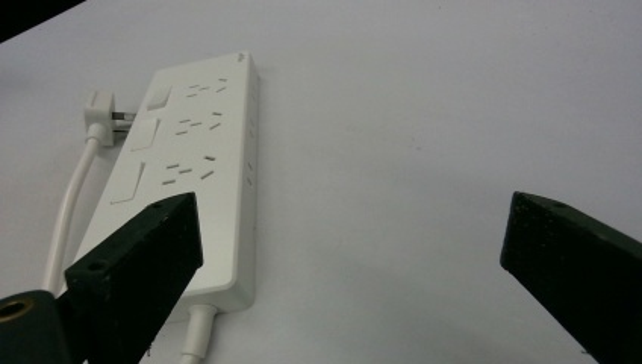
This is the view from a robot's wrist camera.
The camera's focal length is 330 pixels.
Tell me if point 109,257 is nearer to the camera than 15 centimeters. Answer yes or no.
Yes.
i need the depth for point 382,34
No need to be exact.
Around 31 centimeters.
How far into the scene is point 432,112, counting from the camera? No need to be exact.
Around 23 centimeters.
